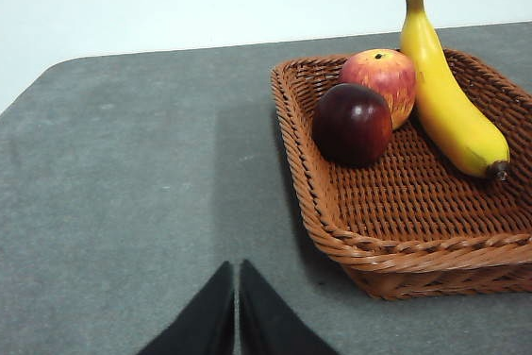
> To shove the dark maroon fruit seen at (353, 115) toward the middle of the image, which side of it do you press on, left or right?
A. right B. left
A
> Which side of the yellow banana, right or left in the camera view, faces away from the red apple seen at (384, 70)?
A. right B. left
A
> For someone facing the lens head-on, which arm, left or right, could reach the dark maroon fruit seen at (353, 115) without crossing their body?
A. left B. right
A
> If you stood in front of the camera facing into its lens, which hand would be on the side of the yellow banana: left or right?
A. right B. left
B
